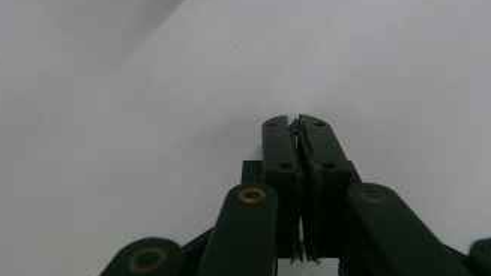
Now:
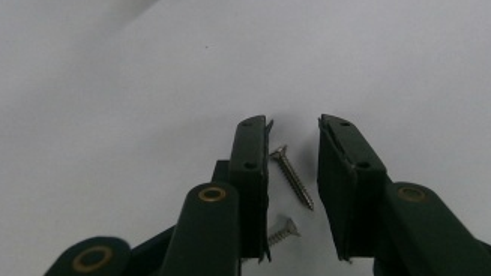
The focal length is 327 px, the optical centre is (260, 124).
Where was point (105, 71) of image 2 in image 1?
[138, 83]
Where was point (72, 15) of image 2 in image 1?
[94, 30]
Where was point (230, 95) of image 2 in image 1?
[267, 91]
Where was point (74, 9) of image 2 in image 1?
[95, 24]
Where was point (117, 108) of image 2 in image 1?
[156, 120]
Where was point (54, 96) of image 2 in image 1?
[89, 116]
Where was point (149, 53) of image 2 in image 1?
[179, 59]
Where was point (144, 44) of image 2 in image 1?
[173, 51]
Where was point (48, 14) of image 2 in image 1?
[69, 32]
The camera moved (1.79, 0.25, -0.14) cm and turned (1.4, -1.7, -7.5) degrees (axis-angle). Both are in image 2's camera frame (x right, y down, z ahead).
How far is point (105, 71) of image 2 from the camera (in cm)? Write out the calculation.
Same point in image 1: (138, 83)
Lens distortion: small
Without the rotation = (138, 83) rotated by (-1.4, 1.7, 7.5) degrees = (155, 77)
Parallax in x = 155 - 105 = 50 px
Pixels from centre = 155 - 260 = -105 px
Depth = (focal length * move right - pixels from centre * move ahead) / parallax = (327 * 1.79 - (-105) * (-0.14)) / 50 = (585.33 - 14.7) / 50 = 570.63 / 50 = 11.4 cm
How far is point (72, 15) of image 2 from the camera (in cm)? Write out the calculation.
Same point in image 1: (94, 30)
Lens distortion: small
Without the rotation = (94, 30) rotated by (-1.4, 1.7, 7.5) degrees = (120, 20)
Parallax in x = 120 - 72 = 48 px
Pixels from centre = 120 - 260 = -140 px
Depth = (focal length * move right - pixels from centre * move ahead) / parallax = (327 * 1.79 - (-140) * (-0.14)) / 48 = (585.33 - 19.6) / 48 = 565.73 / 48 = 11.8 cm
